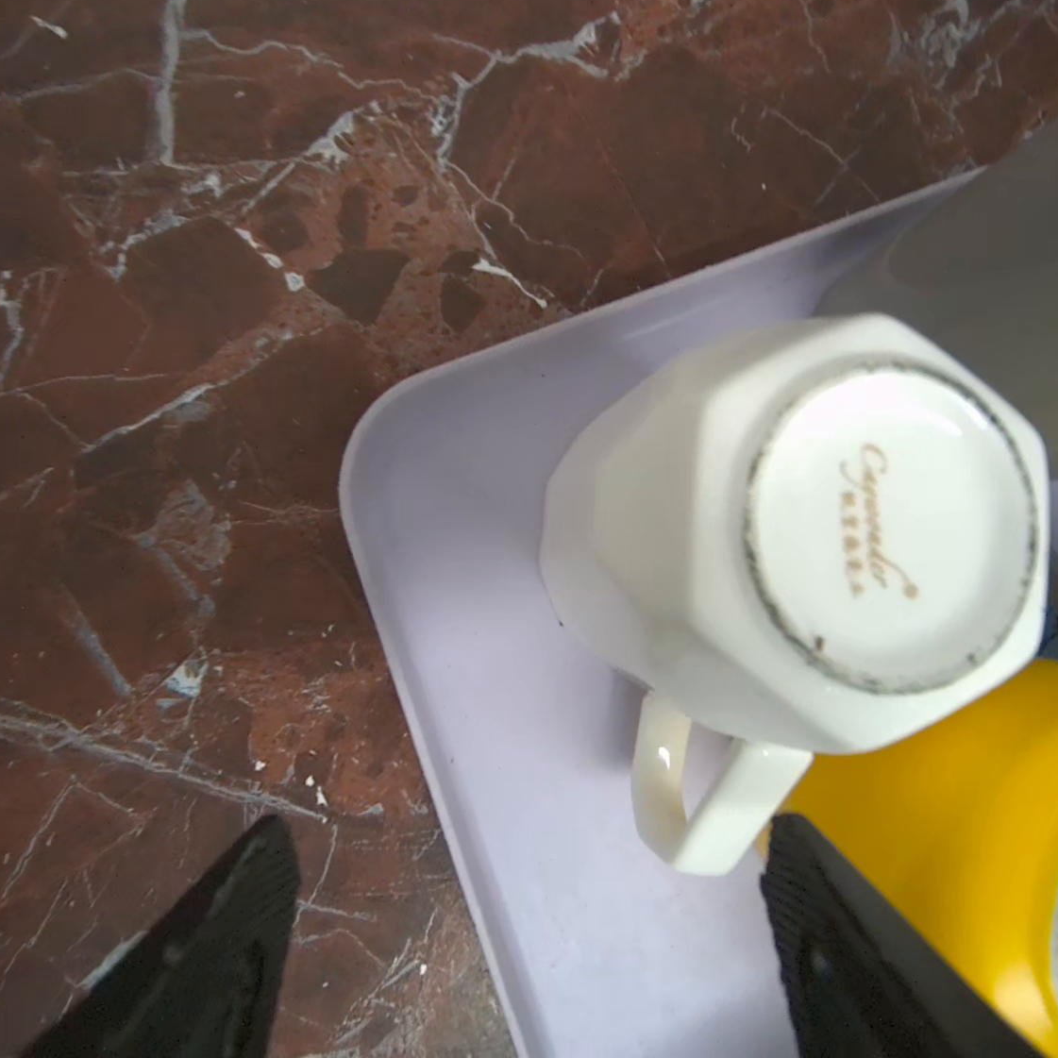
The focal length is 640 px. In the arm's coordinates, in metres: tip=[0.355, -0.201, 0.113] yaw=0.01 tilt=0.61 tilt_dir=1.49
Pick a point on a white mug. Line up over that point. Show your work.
White mug: at (795, 541)
Going straight down, the gripper lands at: (503, 717)
Offset right in the image ~ 0.038 m
Offset up in the image ~ 0.044 m
Image right, in the arm's axes = (cos(yaw), sin(yaw)) = (cos(0.01), sin(0.01)) = (1.000, 0.010)
Image up, in the arm's axes = (-sin(yaw), cos(yaw)) = (-0.010, 1.000)
Move = offset right * image right + offset up * image up = 0.038 * (1.000, 0.010) + 0.044 * (-0.010, 1.000) = (0.038, 0.044) m
Goal = tip + move = (0.355, -0.201) + (0.038, 0.044) = (0.393, -0.157) m
Distance to move = sqrt(0.038**2 + 0.044**2) = 0.058 m
Lined up to begin with (within 0.02 m)? 0.058 >= 0.02, so no
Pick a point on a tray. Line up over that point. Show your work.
Tray: at (625, 949)
Going straight down, the gripper lands at: (503, 717)
Offset right in the image ~ 0.036 m
Offset up in the image ~ -0.064 m
Image right, in the arm's axes = (cos(yaw), sin(yaw)) = (cos(0.01), sin(0.01)) = (1.000, 0.010)
Image up, in the arm's axes = (-sin(yaw), cos(yaw)) = (-0.010, 1.000)
Move = offset right * image right + offset up * image up = 0.036 * (1.000, 0.010) + (-0.064) * (-0.010, 1.000) = (0.037, -0.064) m
Goal = tip + move = (0.355, -0.201) + (0.037, -0.064) = (0.392, -0.265) m
Distance to move = sqrt(0.037**2 + (-0.064)**2) = 0.074 m
Lined up to begin with (within 0.02 m)? 0.074 >= 0.02, so no
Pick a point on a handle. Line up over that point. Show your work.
Handle: at (700, 843)
Going straight down, the gripper lands at: (503, 717)
Offset right in the image ~ 0.041 m
Offset up in the image ~ -0.015 m
Image right, in the arm's axes = (cos(yaw), sin(yaw)) = (cos(0.01), sin(0.01)) = (1.000, 0.010)
Image up, in the arm's axes = (-sin(yaw), cos(yaw)) = (-0.010, 1.000)
Move = offset right * image right + offset up * image up = 0.041 * (1.000, 0.010) + (-0.015) * (-0.010, 1.000) = (0.041, -0.015) m
Goal = tip + move = (0.355, -0.201) + (0.041, -0.015) = (0.396, -0.216) m
Distance to move = sqrt(0.041**2 + (-0.015)**2) = 0.044 m
Lined up to begin with (within 0.02 m)? 0.044 >= 0.02, so no
